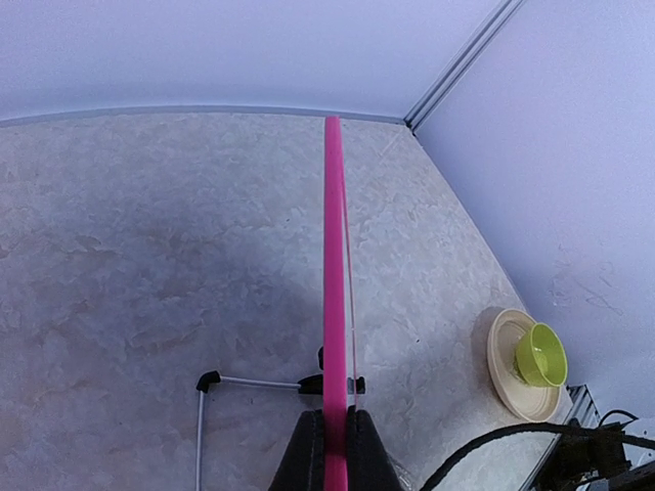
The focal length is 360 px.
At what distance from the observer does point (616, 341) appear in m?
0.54

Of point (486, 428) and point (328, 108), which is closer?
point (486, 428)

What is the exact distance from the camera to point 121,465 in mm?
228

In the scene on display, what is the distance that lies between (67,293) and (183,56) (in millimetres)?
357

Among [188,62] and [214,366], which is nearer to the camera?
[214,366]

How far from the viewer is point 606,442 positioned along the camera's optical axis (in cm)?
36.9

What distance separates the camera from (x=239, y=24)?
436 mm

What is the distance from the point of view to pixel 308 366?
36.6 centimetres

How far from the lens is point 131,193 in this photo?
371 millimetres

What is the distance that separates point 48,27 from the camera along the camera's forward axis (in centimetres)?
28.7

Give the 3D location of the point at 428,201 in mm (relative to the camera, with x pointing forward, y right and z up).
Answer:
(655, 186, 84)

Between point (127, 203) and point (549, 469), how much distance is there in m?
0.72

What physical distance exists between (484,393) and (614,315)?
0.35 meters

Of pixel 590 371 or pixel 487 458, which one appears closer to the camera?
pixel 487 458

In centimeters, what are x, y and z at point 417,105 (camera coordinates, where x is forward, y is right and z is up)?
(80.5, 21.2, 33.6)

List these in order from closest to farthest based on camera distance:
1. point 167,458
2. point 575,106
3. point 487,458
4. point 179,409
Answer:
point 167,458 → point 179,409 → point 487,458 → point 575,106

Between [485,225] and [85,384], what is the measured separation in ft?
2.54

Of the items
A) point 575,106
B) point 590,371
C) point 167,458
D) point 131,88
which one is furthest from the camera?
point 590,371

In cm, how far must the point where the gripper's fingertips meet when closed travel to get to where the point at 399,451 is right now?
32.6

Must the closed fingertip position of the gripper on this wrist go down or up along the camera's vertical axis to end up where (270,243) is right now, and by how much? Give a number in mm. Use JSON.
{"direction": "up", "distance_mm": 53}

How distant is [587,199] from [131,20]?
0.80m

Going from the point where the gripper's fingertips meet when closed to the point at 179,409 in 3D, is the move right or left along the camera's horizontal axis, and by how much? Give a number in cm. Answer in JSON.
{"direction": "left", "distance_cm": 13.4}

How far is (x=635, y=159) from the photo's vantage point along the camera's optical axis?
472 millimetres

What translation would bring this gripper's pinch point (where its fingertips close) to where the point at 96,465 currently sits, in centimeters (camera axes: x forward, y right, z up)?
(12.3, -19.3, -13.1)

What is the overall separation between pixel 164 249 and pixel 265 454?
0.762 ft

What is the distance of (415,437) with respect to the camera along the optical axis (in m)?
0.37

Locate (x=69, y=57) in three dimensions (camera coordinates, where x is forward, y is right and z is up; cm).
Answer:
(34.0, -33.7, 24.5)
